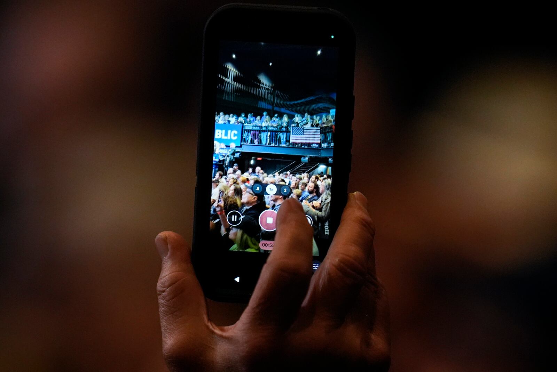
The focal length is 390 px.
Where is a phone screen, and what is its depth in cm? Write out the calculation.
Pixel: (274, 139)
Endpoints: (264, 251), (281, 44)
Span in pixels = √((281 - 264)² + (251 - 44)²) = 208 px
True span ≈ 11.2 cm
Distance from the camera = focal length × true span / span in pixels = 390 × 11.2 / 208 = 21.0 cm
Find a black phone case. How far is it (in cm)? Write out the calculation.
Pixel: (250, 262)
Endpoints: (221, 299), (299, 8)
Span in pixels = √((299 - 221)² + (299 - 8)²) = 301 px
True span ≈ 15.8 cm
Distance from the camera = focal length × true span / span in pixels = 390 × 15.8 / 301 = 20.5 cm
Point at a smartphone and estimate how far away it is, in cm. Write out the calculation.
Pixel: (270, 136)
Endpoints: (239, 300), (295, 6)
Span in pixels = √((295 - 239)² + (300 - 6)²) = 299 px
True span ≈ 16.0 cm
Distance from the camera = focal length × true span / span in pixels = 390 × 16.0 / 299 = 20.9 cm
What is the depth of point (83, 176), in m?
0.249
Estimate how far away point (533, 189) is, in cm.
24.1
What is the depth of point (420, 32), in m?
0.242
